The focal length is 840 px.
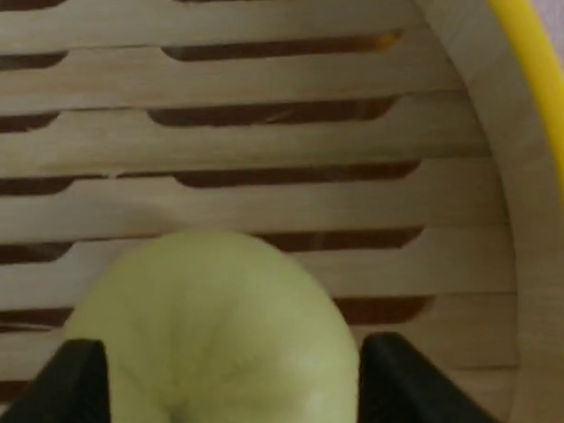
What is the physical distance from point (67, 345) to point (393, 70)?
0.094 meters

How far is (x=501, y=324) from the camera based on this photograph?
0.546ft

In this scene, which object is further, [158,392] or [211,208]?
[211,208]

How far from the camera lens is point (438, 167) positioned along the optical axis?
170 mm

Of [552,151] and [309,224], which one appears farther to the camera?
[309,224]

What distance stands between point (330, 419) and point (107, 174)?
0.239ft

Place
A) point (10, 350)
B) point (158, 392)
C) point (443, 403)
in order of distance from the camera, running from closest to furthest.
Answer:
point (443, 403) < point (158, 392) < point (10, 350)

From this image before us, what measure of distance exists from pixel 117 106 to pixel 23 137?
2.1cm

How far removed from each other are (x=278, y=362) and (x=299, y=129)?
0.191 ft

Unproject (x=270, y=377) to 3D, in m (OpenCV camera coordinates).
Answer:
(-0.002, 0.025, 0.129)

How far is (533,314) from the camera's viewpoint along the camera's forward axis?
155mm

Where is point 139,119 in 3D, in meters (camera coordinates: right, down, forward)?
(-0.030, -0.020, 0.177)

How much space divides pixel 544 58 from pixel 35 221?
10.2 centimetres

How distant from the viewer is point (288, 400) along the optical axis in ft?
0.423

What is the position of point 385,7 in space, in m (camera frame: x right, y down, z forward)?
(0.021, -0.042, 0.177)

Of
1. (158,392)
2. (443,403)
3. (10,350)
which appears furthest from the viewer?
(10,350)

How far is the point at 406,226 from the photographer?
0.167 meters

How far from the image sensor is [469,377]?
16.5cm

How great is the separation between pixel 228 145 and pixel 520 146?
56 millimetres

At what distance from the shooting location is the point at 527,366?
0.158 metres

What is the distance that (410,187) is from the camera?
168 millimetres

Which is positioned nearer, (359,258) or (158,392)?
(158,392)

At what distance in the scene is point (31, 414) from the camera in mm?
91
